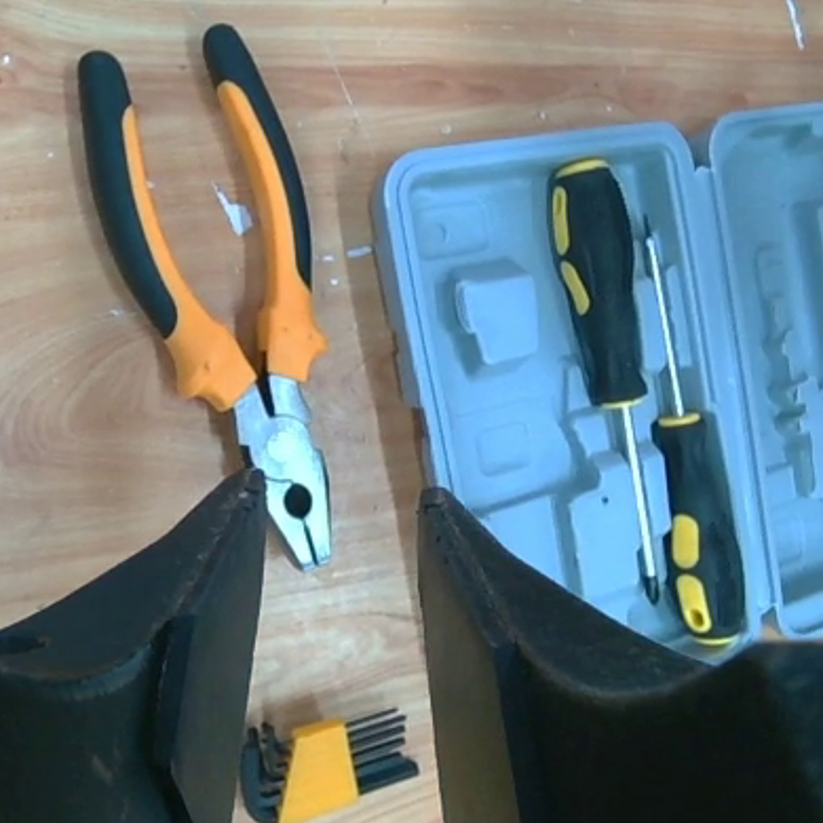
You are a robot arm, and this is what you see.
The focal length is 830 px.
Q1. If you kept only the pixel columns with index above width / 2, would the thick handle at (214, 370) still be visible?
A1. no

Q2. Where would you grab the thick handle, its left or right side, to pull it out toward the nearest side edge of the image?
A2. left

